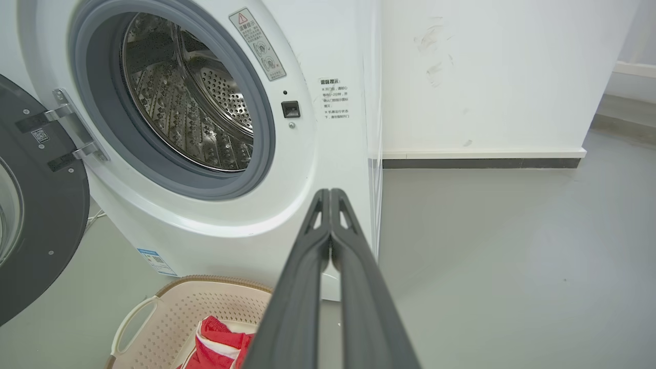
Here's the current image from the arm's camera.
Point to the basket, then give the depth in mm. [168, 312], 539 mm
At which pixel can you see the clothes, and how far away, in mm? [218, 344], 473 mm
